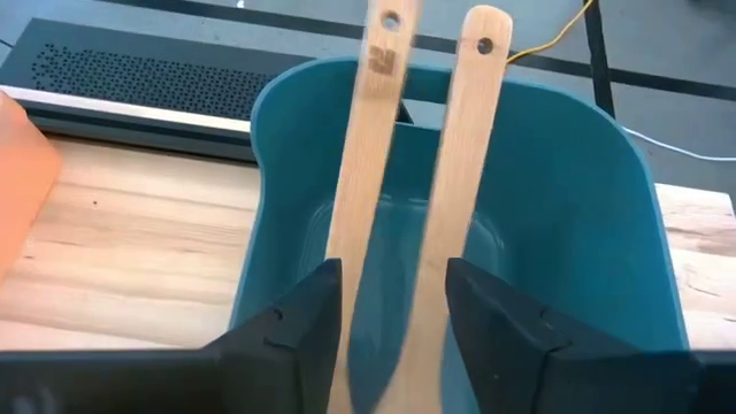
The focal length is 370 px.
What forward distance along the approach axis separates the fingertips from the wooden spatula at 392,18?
0.063 meters
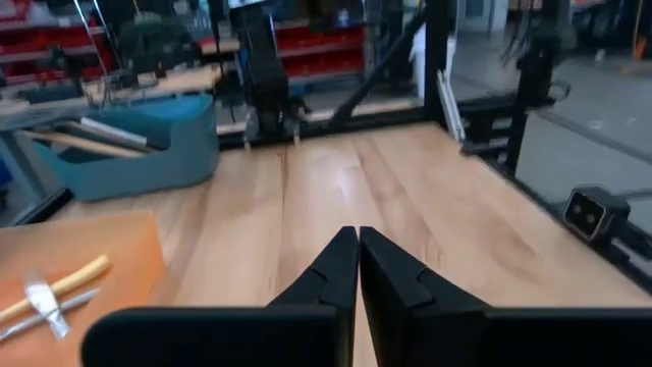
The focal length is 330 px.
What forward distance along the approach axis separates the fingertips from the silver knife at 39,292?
0.202 meters
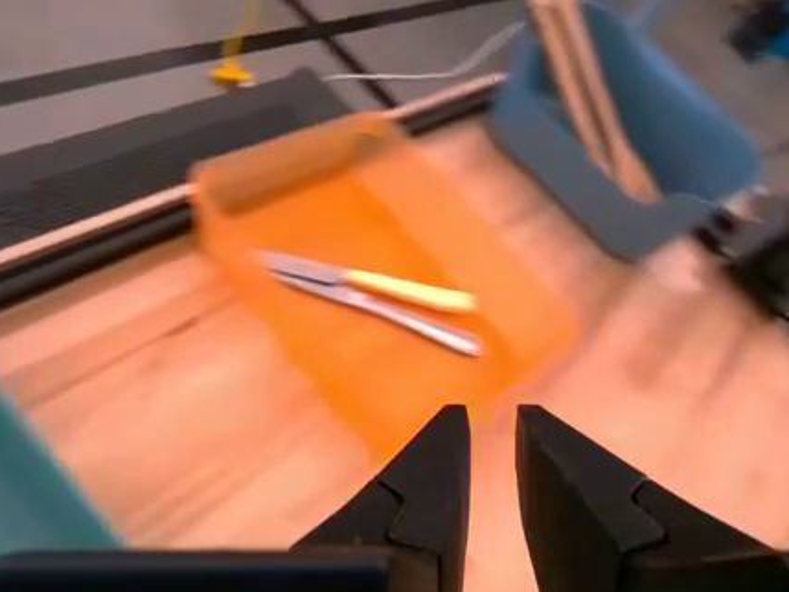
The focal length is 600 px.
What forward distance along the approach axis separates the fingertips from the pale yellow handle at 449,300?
0.376 meters
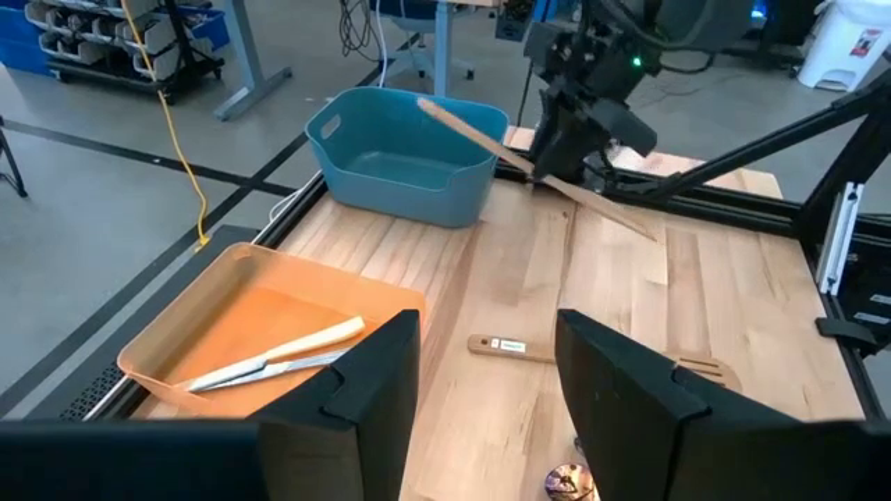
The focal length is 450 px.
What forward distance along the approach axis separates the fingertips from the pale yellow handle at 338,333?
0.351 meters
